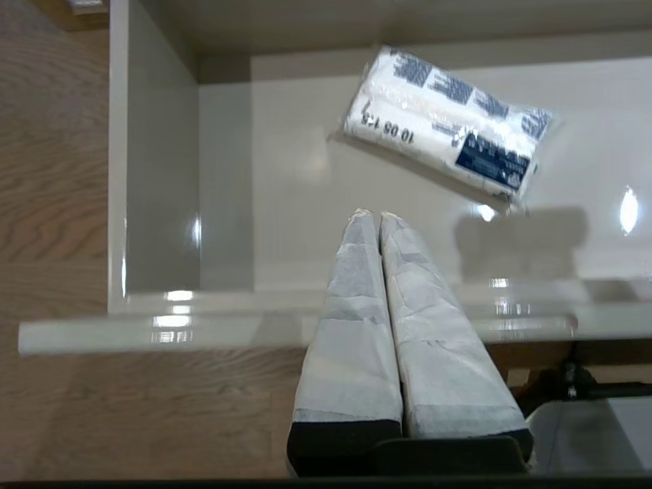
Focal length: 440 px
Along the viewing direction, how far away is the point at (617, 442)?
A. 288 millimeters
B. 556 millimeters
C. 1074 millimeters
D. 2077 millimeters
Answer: B
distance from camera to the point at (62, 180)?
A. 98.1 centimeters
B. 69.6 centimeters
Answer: A
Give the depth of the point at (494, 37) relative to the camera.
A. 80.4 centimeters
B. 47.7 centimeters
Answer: B
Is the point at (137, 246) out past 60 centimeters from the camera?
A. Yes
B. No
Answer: B
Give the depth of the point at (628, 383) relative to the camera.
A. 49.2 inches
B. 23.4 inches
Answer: B
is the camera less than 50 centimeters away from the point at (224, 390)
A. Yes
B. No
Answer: B
